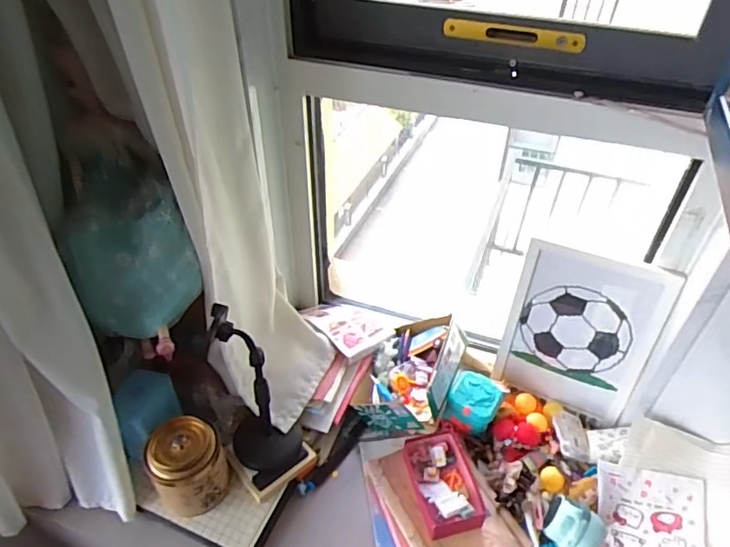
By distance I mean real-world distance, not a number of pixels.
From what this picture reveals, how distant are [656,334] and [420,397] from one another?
15.62 inches

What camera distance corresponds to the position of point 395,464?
862mm

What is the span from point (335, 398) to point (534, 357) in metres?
0.376

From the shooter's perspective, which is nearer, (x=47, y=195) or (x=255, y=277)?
(x=47, y=195)

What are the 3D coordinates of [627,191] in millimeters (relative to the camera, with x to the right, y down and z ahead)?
(1088, -340, 2146)

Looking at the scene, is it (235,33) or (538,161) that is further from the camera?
(538,161)

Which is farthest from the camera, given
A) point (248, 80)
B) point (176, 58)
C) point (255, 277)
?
point (255, 277)

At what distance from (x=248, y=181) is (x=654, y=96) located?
1.912 ft

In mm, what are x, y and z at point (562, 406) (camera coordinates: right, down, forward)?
(362, 244, 949)

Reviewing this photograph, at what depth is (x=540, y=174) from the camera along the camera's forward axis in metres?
2.240

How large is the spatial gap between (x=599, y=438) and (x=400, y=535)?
1.217 ft

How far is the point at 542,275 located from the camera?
86.9cm

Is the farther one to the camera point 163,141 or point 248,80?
point 248,80

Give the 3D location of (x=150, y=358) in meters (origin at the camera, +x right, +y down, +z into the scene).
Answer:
(-0.348, 0.138, 0.843)

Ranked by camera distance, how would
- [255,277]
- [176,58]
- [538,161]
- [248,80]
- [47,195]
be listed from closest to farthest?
[176,58], [47,195], [248,80], [255,277], [538,161]

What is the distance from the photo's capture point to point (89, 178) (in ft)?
2.577

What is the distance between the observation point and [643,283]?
80.1cm

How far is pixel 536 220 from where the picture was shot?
89.21 inches

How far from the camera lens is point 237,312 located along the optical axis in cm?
81.4

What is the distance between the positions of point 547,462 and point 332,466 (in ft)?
1.193

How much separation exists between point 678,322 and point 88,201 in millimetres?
917

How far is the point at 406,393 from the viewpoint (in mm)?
925

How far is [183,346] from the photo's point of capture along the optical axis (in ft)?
2.562
